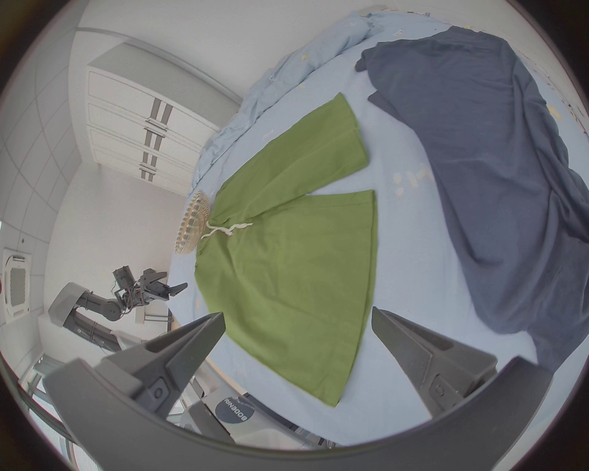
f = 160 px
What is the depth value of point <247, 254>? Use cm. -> I'd estimate 30.2 centimeters.
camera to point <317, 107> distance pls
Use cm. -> Maybe 32.0 centimeters.
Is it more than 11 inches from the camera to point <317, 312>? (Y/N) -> N
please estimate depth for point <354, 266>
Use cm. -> I'd say 17.3 centimeters.
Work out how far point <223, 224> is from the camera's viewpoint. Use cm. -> It's 40.1 centimeters away.
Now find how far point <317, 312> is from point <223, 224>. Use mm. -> My estimate is 330 millimeters.
